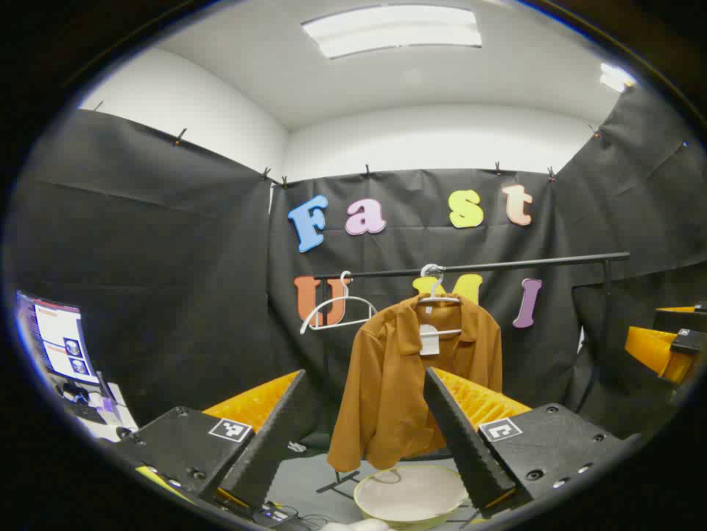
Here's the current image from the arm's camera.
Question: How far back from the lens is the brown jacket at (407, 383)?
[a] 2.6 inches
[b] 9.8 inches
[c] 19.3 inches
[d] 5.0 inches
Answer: c

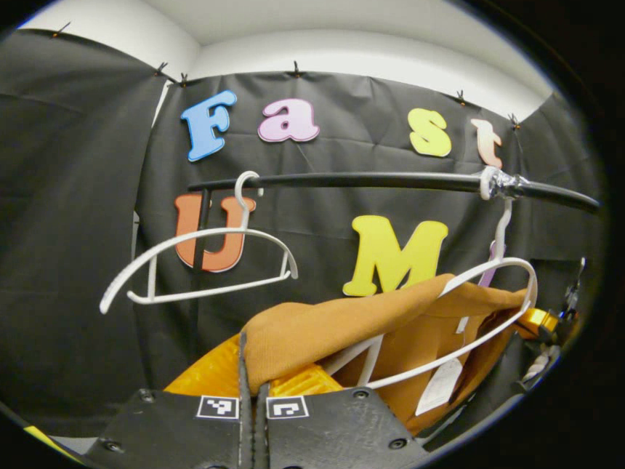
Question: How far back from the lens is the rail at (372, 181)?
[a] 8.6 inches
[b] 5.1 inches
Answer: a

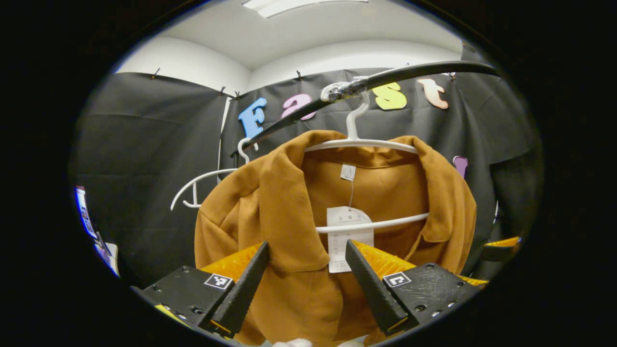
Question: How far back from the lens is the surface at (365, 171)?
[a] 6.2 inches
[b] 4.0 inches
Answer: a

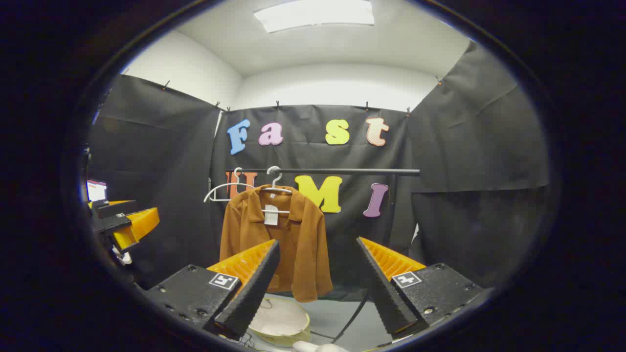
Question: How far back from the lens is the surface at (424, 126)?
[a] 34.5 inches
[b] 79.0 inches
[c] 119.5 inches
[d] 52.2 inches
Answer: a

